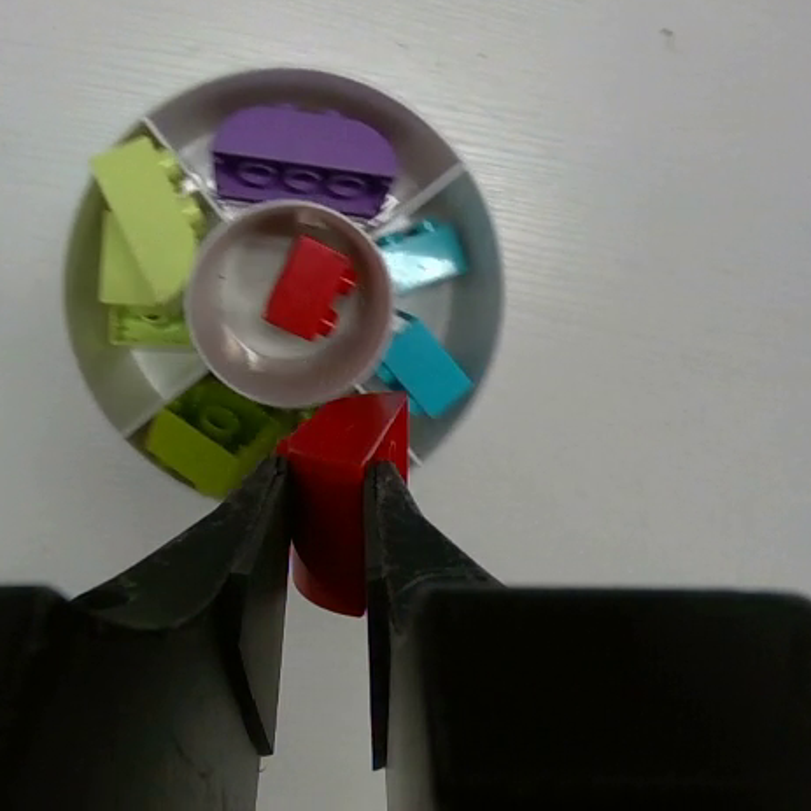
The lime-green lego at (151, 214): which way does the purple lego at (275, 153) have to move to get there, right or left?
left
To drag the red lego at (319, 275) across to the purple lego at (275, 153), does it go up or down in the image?
up
If the robot picked up the red lego at (319, 275), which horizontal direction would it need to carry it to reach the lime-green lego at (151, 214)?
left
Is the red lego at (319, 275) less than 0.3 inches in width? (Y/N)
N
